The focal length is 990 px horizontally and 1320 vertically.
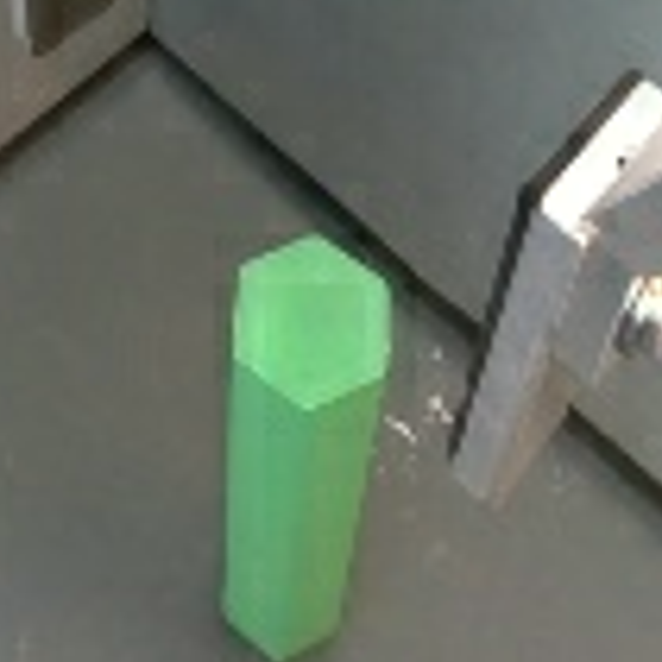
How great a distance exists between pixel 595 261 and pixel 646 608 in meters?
0.236

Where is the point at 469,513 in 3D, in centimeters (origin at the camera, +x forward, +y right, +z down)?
(33.7, 4.5, 4.6)

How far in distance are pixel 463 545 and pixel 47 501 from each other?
138mm

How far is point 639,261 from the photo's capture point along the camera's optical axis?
0.365 feet

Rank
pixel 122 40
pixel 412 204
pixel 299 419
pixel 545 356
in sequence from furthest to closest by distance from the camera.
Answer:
pixel 122 40 → pixel 412 204 → pixel 299 419 → pixel 545 356

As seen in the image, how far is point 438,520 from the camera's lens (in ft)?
1.096

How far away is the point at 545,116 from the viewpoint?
35.4 cm

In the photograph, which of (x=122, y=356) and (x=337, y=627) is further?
(x=122, y=356)

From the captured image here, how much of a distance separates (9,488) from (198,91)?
164mm

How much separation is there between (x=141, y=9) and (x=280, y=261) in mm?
214

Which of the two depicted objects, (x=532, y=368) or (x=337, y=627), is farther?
(x=337, y=627)

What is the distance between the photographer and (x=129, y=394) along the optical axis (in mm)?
345

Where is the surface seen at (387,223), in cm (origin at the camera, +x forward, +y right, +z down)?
(38.3, 2.0, -3.0)

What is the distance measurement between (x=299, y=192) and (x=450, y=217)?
0.066 m

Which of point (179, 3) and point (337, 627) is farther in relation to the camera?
point (179, 3)

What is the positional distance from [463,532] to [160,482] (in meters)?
0.101

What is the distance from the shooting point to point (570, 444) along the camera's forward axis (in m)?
0.354

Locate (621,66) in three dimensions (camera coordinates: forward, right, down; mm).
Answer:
(344, 94, -65)

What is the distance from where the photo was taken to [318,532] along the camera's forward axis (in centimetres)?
26.3

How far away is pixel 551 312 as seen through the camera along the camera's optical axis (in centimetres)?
11.8

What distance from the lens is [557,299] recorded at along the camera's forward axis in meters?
0.117

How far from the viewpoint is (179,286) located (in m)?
0.371

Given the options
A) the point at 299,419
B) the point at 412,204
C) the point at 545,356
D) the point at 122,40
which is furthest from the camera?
the point at 122,40
